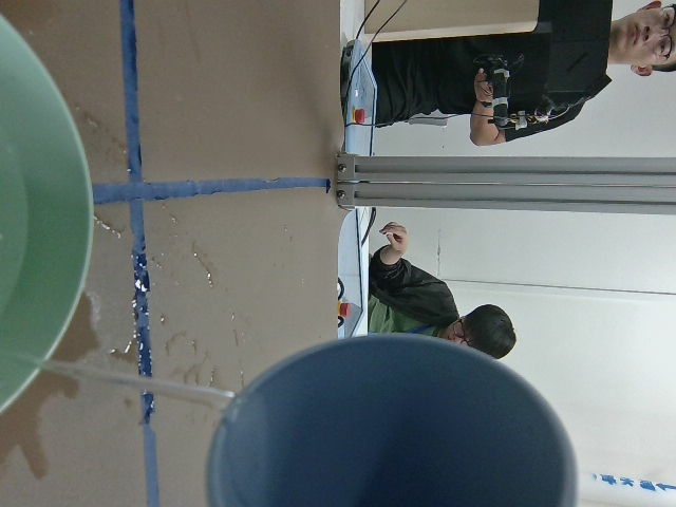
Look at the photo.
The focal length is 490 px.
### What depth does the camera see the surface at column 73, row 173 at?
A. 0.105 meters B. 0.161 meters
B. 0.161 meters

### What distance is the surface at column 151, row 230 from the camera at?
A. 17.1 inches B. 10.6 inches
B. 10.6 inches

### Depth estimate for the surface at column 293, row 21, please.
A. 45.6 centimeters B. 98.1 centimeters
A. 45.6 centimeters

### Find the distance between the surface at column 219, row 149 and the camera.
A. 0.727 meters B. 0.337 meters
B. 0.337 meters

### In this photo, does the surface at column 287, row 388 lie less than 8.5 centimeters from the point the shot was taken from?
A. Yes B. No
B. No

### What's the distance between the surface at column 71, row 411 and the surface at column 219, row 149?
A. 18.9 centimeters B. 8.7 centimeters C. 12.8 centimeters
A. 18.9 centimeters

